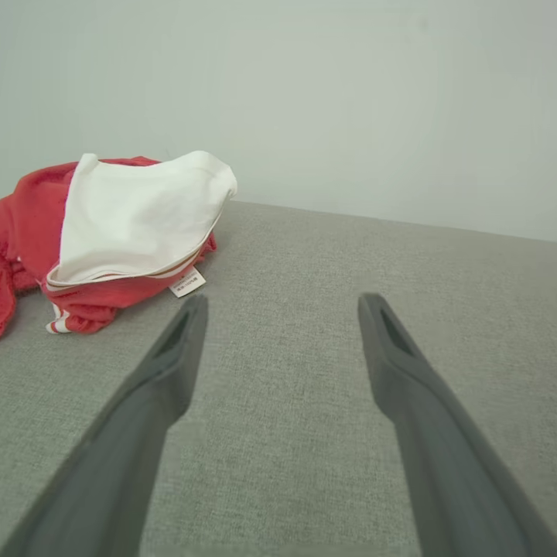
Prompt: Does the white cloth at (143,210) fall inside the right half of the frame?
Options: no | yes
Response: no

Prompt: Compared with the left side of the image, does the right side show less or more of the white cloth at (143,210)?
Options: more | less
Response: less

